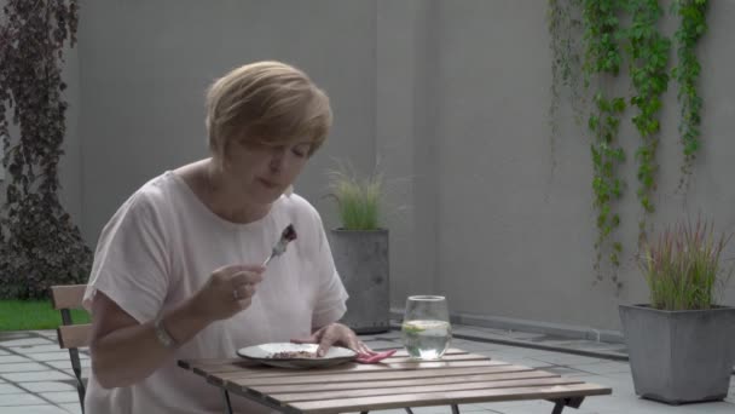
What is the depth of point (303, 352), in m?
2.121
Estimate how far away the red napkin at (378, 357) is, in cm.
219.3
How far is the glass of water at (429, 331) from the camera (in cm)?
220.1
